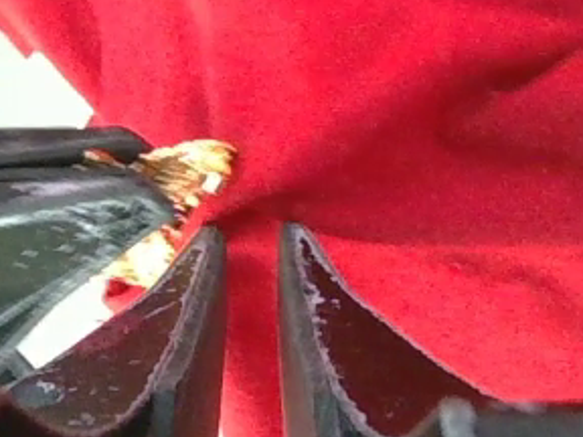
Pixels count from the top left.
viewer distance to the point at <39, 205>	124 millimeters
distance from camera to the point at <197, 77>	204 millimeters
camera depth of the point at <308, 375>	84 millimeters
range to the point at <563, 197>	149 millimeters
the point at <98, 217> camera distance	132 millimeters
